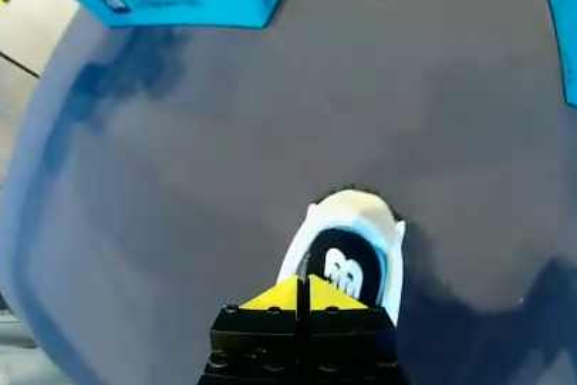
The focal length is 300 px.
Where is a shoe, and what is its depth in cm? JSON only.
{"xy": [348, 237], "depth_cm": 18.9}
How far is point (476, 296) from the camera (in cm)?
24.4
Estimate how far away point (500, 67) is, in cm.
29.2
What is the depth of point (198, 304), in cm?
29.3
